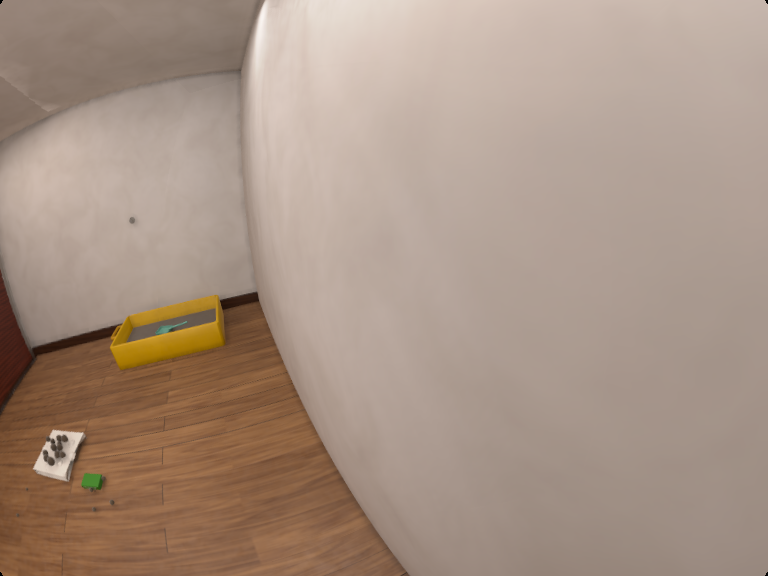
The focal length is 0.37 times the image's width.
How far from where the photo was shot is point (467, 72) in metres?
0.191

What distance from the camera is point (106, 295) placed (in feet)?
6.868

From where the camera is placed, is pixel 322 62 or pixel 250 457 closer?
pixel 322 62

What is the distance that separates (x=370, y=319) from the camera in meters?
0.467

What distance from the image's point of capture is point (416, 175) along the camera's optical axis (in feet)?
0.946

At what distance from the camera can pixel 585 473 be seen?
163 mm

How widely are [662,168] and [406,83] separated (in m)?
0.263

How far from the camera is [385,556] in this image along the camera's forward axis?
2.613 feet

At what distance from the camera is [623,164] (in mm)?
116

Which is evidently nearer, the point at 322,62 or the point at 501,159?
the point at 501,159

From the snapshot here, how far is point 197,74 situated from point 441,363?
3.377 m

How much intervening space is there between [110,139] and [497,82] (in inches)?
135.65

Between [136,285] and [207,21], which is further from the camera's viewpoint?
[136,285]

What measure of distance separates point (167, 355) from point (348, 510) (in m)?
2.000

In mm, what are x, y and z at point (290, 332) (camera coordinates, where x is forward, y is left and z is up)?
(1321, 449, -214)

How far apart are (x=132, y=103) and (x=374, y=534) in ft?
12.681

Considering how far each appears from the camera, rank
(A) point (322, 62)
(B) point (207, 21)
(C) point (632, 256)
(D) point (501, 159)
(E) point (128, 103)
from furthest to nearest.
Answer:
(E) point (128, 103) → (B) point (207, 21) → (A) point (322, 62) → (D) point (501, 159) → (C) point (632, 256)

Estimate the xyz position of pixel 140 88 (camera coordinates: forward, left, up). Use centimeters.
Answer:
(163.0, 244.0, 199.9)

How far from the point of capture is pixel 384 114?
0.309m

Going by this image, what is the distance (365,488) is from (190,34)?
292.3cm

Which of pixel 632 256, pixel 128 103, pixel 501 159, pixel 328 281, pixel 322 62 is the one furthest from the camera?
pixel 128 103

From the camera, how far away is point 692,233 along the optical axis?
88 mm

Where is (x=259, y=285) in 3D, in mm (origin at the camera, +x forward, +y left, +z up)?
(2571, 1187, 24)
